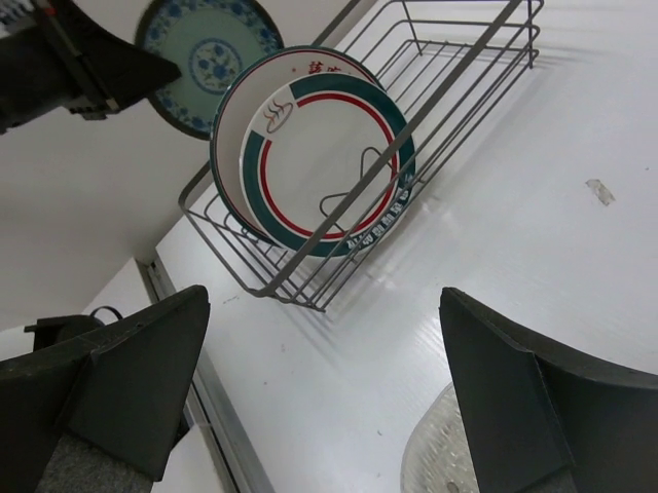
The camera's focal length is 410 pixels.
measured fingertip distance to the plate at (213, 38) = 0.35 meters
